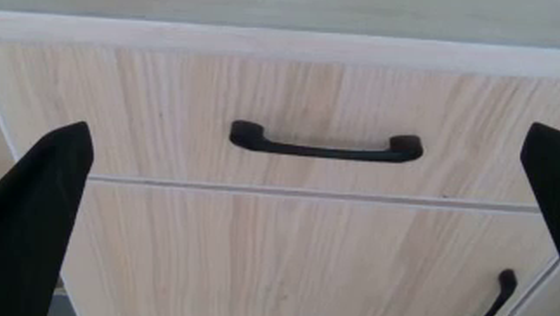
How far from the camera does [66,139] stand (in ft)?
0.382

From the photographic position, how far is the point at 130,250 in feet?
1.716

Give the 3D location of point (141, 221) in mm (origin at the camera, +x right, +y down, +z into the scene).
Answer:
(-119, 55, 488)

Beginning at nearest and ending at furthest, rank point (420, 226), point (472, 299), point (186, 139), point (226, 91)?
1. point (226, 91)
2. point (186, 139)
3. point (420, 226)
4. point (472, 299)

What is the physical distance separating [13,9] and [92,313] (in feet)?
1.283

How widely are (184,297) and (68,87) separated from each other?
0.291m

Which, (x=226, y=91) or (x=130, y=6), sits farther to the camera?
(x=226, y=91)

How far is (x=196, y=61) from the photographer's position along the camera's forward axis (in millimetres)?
355

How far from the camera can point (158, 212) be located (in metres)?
0.479

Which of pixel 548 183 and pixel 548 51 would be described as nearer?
pixel 548 183

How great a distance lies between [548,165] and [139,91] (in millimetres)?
299

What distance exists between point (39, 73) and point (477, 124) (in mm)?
293

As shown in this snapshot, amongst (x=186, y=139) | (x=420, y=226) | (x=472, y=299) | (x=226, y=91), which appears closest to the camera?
(x=226, y=91)

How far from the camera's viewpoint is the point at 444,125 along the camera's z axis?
39.5cm

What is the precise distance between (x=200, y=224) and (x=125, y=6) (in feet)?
0.697

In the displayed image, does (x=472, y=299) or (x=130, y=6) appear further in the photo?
(x=472, y=299)

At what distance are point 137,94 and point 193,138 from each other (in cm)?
5.3

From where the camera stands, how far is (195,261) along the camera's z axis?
0.536m

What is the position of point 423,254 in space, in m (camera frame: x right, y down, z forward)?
(0.129, 0.087, 0.516)

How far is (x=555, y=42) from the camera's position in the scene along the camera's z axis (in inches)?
13.76

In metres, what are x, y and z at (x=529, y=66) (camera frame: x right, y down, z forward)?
(0.152, -0.055, 0.351)

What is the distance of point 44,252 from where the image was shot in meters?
0.104

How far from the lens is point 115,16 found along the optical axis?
332 mm
